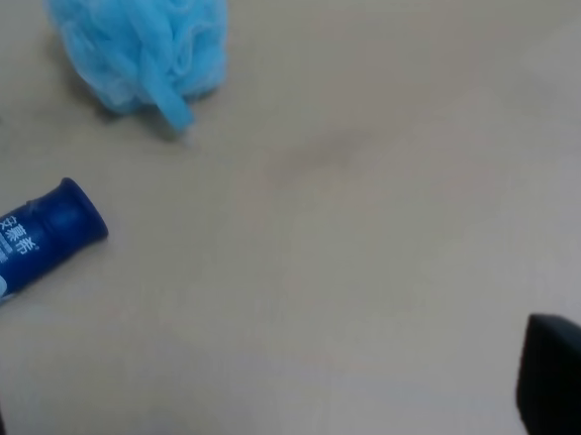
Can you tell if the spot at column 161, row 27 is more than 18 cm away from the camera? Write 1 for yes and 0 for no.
1
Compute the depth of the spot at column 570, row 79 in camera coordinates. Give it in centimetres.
52.3 cm
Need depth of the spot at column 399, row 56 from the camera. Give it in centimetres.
54.6 cm
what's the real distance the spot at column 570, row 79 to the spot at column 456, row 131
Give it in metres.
0.119 m
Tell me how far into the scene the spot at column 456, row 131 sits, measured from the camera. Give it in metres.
0.492 m
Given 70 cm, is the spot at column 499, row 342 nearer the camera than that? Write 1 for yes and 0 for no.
1
